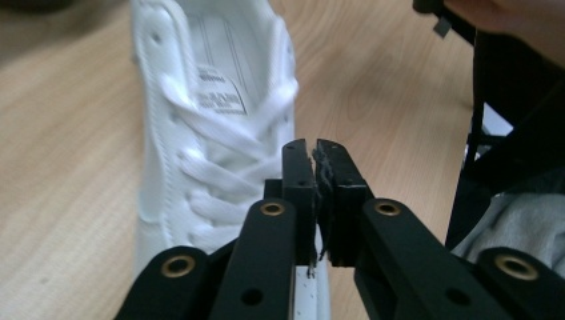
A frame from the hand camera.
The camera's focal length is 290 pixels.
Q1. Please tell me whether the spot at pixel (100, 136) or the spot at pixel (408, 50) is farther from the camera.
[a] the spot at pixel (100, 136) [b] the spot at pixel (408, 50)
A1. [b]

Q2. From the camera, how far is the spot at pixel (164, 98)?
[a] 1.1 centimetres [b] 2.2 centimetres [c] 9.9 centimetres [d] 4.7 centimetres
A2. [c]

Q3. camera to the spot at pixel (131, 87) longer than camera to the spot at pixel (473, 146)?
[a] Yes [b] No
A3. [b]

Q4. Is it the spot at pixel (199, 230) or the spot at pixel (55, 279) that's closer to the camera?
[a] the spot at pixel (199, 230) [b] the spot at pixel (55, 279)
A4. [a]

Q5. Give me the direct distance from the spot at pixel (164, 98) to the spot at pixel (55, 279).
[a] 12.2 centimetres [b] 25.4 centimetres [c] 52.9 centimetres
A5. [a]

Q6. Any idea how far the spot at pixel (100, 136) is from the spot at pixel (408, 50)?
[a] 65.6 centimetres [b] 34.4 centimetres
A6. [b]

